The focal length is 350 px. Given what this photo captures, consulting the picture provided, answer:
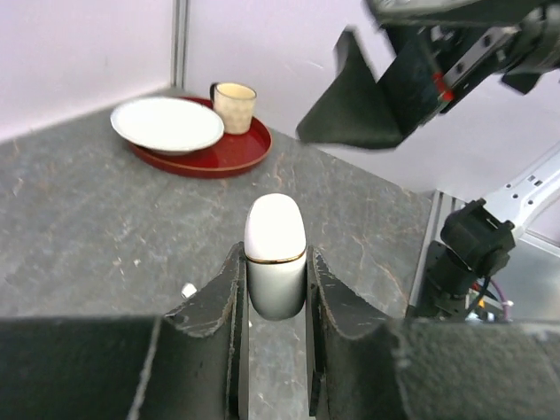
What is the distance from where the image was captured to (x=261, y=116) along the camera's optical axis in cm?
88.9

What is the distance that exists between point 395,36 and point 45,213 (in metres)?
0.50

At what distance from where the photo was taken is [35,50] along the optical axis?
0.60 metres

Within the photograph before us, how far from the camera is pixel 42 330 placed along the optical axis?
3.4 cm

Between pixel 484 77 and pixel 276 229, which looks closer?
pixel 276 229

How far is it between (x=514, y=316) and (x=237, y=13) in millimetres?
819

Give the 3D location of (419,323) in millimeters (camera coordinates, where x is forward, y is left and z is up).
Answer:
(35, -14, -12)

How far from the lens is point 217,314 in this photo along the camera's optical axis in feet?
0.27

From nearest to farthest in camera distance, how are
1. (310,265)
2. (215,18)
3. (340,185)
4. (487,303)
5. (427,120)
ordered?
(310,265)
(427,120)
(487,303)
(340,185)
(215,18)

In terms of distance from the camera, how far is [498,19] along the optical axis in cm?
14.8

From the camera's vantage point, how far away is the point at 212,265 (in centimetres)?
48.7

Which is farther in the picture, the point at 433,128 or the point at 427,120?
the point at 433,128

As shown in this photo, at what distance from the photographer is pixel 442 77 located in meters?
0.21

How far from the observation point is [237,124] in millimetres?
756

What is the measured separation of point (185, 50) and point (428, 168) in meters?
0.68

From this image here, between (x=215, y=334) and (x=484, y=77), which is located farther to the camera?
(x=484, y=77)

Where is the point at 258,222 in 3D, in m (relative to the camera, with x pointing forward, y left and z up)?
(0.127, 0.008, -0.005)

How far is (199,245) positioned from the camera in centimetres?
51.0

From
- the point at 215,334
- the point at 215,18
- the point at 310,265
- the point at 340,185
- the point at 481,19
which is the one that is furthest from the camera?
the point at 215,18

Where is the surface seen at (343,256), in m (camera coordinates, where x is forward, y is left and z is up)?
(0.559, -0.102, -0.075)

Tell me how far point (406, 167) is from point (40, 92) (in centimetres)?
75.9

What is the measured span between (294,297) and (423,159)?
733 millimetres

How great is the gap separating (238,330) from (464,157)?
77.3cm
